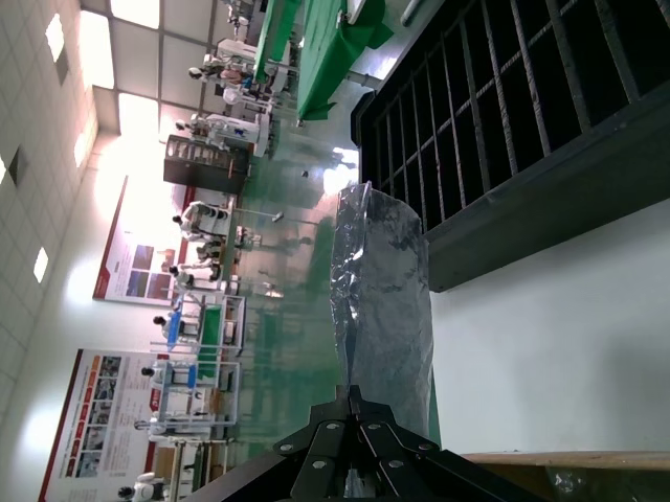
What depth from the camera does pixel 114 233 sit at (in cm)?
754.3

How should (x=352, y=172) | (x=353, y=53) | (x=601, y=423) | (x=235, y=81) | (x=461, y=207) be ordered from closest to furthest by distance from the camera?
(x=601, y=423) → (x=461, y=207) → (x=353, y=53) → (x=352, y=172) → (x=235, y=81)

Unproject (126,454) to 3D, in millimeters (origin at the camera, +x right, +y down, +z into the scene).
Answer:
(-3291, 3284, 6491)

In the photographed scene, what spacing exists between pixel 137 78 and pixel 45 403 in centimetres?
570.0

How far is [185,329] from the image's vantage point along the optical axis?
6450 mm

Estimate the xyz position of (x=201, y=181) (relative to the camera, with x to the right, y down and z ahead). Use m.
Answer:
(-2.584, -1.338, 8.113)

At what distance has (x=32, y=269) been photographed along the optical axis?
6239mm

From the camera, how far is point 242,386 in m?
6.050

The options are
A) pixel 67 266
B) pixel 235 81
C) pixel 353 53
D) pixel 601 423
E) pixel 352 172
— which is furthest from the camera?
pixel 67 266

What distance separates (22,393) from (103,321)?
1.497 meters

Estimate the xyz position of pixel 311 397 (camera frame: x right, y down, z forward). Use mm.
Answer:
(-173, 1241, 3415)

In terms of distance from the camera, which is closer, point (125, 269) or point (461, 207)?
point (461, 207)

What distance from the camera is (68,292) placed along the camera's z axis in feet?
22.884

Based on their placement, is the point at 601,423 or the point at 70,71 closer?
the point at 601,423

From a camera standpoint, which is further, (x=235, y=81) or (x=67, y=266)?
(x=67, y=266)

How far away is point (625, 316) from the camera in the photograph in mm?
406

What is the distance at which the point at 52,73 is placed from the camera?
5.939 m

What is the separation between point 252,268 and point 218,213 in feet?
6.461

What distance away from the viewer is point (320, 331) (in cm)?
343.1

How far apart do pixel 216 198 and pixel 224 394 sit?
3978mm

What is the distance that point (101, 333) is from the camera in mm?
6950

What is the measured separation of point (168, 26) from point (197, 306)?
4606mm

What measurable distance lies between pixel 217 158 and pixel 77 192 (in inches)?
103.74
